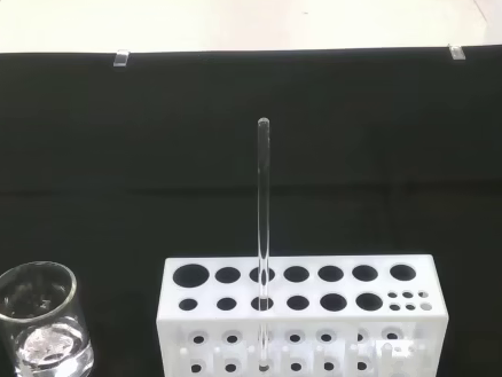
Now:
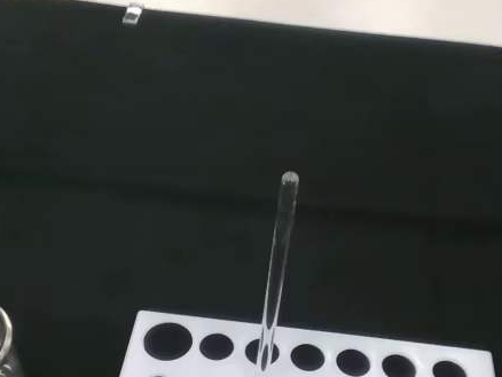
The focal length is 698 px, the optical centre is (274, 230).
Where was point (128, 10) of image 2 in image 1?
[117, 56]
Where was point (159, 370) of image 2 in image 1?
[188, 294]
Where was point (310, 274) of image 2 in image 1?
[294, 234]
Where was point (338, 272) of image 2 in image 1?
[316, 230]
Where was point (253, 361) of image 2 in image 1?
[256, 280]
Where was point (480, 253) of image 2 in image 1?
[428, 203]
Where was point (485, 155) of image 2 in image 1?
[426, 131]
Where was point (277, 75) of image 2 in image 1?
[248, 90]
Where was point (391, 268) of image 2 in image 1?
[358, 222]
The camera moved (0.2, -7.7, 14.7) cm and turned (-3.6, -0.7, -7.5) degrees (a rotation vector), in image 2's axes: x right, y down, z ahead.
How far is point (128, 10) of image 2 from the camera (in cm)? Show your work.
Match in image 1: (117, 56)
Lens distortion: small
Corrected for the turn = (117, 56) rotated by (3.6, 0.7, 7.5) degrees = (150, -10)
Disparity in x = 150 - 128 = 22 px
Pixels from centre = 150 - 274 = -124 px
Depth = (focal length * move right - pixels from centre * move ahead) / disparity = (698 * 0.2 - (-124) * 14.7) / 22 = (139.6 - (-1822.8)) / 22 = 1962.4 / 22 = 89.2 cm
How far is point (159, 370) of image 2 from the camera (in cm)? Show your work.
Match in image 1: (188, 294)
Lens distortion: small
Corrected for the turn = (188, 294) rotated by (3.6, 0.7, 7.5) degrees = (192, 239)
Disparity in y = 239 - 370 = -131 px
Pixels from centre = 239 - 230 = 9 px
Depth = (focal length * move down - pixels from centre * move ahead) / disparity = (698 * (-7.7) - 9 * 14.7) / (-131) = (-5374.6 - 132.3) / (-131) = -5506.9 / (-131) = 42.0 cm
